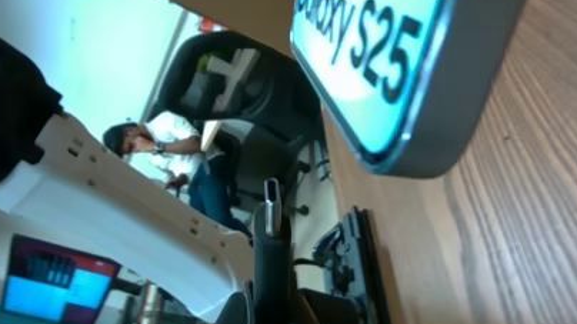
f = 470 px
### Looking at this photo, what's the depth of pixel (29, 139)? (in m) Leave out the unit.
0.278

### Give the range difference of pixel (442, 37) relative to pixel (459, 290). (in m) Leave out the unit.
-0.341

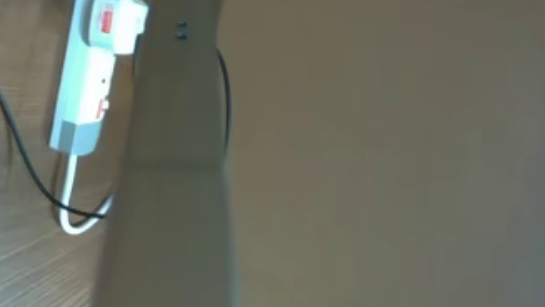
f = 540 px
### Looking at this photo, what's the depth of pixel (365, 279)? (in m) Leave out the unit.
0.853

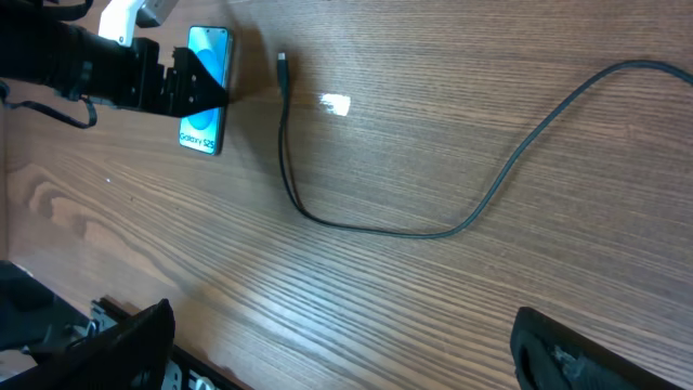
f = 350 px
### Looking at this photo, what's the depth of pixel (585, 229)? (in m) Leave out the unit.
0.245

